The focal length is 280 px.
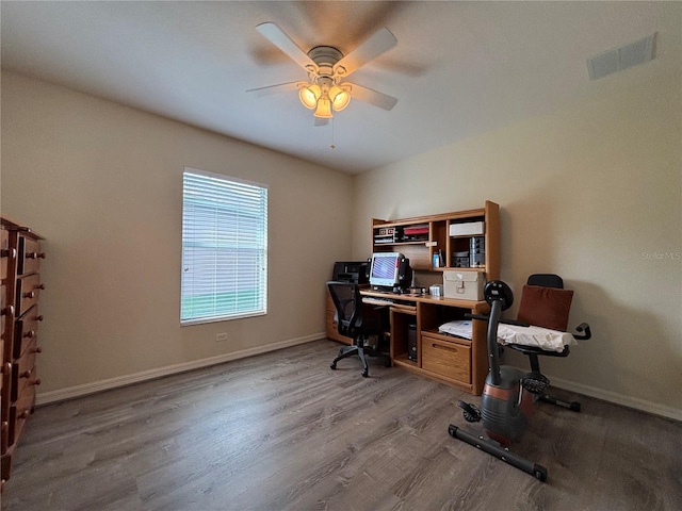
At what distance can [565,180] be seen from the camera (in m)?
2.56

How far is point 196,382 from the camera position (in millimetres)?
2650

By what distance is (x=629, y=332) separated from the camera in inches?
88.0

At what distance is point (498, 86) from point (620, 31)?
71 cm

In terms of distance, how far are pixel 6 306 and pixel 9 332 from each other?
15 cm

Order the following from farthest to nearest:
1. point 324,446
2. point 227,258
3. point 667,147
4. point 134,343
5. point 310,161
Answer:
point 310,161
point 227,258
point 134,343
point 667,147
point 324,446

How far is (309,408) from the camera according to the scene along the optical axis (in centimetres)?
220

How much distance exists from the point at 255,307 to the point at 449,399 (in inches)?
95.3

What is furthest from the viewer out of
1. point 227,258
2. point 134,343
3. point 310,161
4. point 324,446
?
point 310,161

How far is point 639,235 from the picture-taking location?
220cm

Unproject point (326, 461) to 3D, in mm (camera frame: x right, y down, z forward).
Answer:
(-84, 1205, 1613)

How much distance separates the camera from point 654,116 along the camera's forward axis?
216 cm

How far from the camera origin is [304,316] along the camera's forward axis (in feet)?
13.0

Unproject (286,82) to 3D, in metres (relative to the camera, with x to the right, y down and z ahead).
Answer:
(-0.46, -1.44, 2.29)

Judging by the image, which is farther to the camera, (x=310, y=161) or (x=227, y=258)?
(x=310, y=161)

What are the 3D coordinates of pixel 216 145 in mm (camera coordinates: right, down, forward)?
(-1438, -1278, 3197)

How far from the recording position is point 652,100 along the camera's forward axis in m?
2.16

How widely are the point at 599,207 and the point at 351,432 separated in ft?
9.03

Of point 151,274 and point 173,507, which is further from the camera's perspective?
point 151,274

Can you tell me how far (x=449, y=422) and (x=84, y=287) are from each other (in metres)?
3.19

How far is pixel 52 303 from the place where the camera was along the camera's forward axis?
226cm

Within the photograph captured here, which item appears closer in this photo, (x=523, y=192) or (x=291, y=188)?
(x=523, y=192)

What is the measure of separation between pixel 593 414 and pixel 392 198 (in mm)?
3049
